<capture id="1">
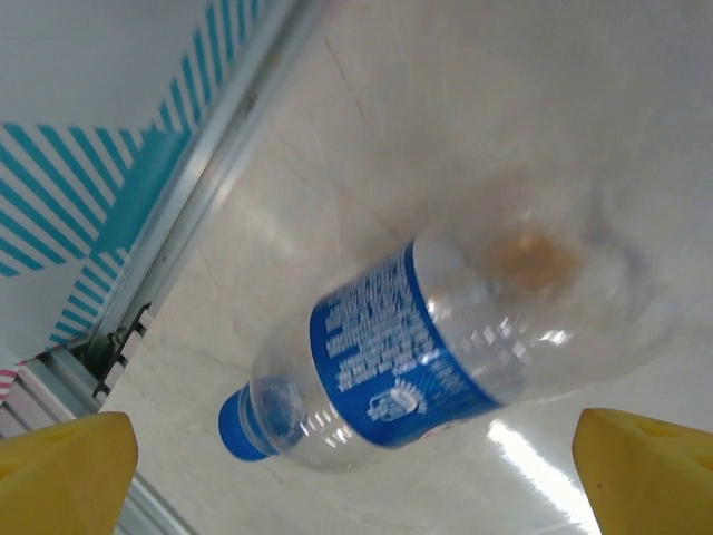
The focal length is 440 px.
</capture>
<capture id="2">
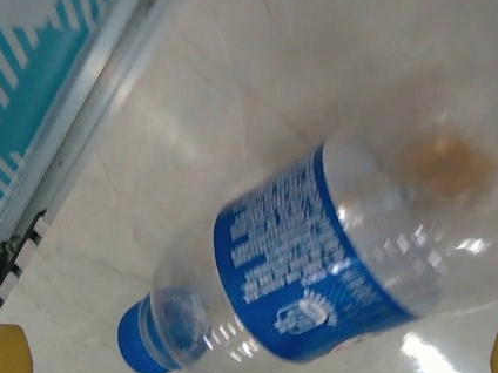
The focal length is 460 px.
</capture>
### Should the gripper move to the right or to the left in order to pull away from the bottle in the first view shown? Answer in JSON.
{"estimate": "left"}

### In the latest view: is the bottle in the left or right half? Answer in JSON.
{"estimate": "right"}

